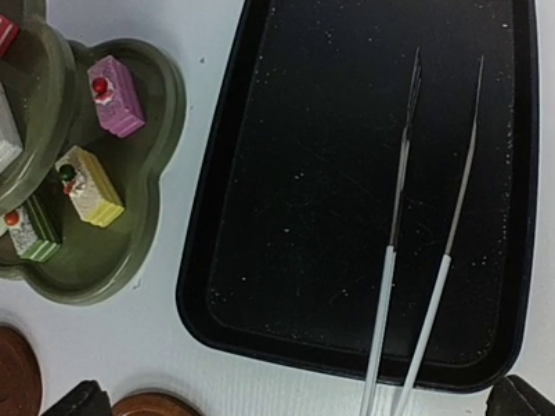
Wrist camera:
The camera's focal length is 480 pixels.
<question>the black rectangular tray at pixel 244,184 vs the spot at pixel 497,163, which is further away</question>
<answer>The black rectangular tray at pixel 244,184.</answer>
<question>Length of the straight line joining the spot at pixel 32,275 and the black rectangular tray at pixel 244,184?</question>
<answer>21.4 cm.</answer>
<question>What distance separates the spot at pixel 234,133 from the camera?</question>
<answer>37.3 cm.</answer>
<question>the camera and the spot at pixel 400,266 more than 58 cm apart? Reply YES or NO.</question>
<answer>NO.</answer>
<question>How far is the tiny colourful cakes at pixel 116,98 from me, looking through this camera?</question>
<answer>37.6 cm.</answer>
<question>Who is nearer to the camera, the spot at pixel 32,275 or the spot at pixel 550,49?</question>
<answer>The spot at pixel 550,49.</answer>
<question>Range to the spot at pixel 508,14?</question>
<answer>33.6 cm.</answer>
